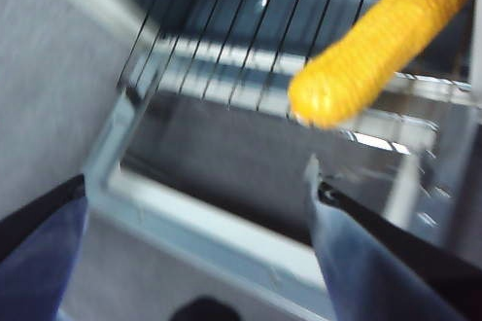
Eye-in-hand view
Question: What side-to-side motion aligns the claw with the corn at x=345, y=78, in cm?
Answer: right by 7.8 cm

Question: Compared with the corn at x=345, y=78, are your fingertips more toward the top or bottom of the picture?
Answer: bottom

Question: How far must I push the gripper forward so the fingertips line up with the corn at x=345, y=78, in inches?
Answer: 4.2 in

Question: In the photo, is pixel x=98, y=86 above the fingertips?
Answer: yes

